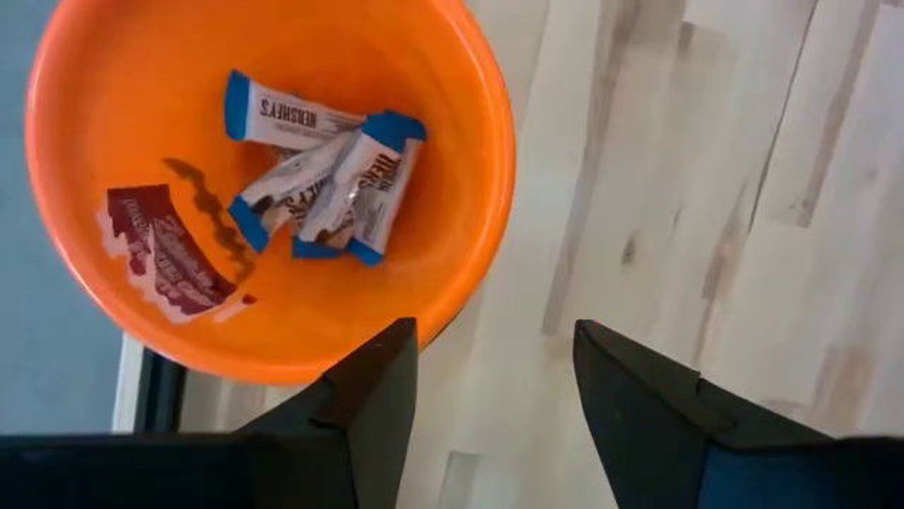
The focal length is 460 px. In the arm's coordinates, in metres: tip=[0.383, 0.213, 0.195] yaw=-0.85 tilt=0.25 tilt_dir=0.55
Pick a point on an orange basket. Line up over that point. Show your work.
Orange basket: at (480, 127)
Spot straight below the gripper: (476, 292)
Offset right in the image: about 0.002 m
Offset up in the image: about 0.061 m
Image right, in the arm's axes = (cos(yaw), sin(yaw)) = (cos(-0.85), sin(-0.85)) = (0.660, -0.751)
Image up, in the arm's axes = (-sin(yaw), cos(yaw)) = (0.751, 0.660)
Move = offset right * image right + offset up * image up = 0.002 * (0.660, -0.751) + 0.061 * (0.751, 0.660) = (0.047, 0.039) m
Target = tip + move = (0.383, 0.213) + (0.047, 0.039) = (0.430, 0.252) m
Distance to move = sqrt(0.047^2 + 0.039^2) = 0.061 m
Lined up already (within 0.02 m)? 0.061 >= 0.02, so no
